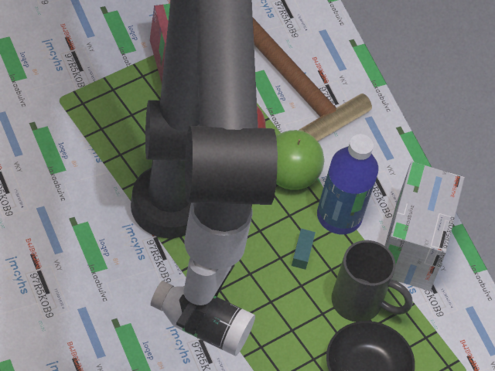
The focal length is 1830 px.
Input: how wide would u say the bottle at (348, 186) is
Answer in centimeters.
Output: 6
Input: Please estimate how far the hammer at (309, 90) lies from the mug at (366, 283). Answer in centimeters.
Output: 35
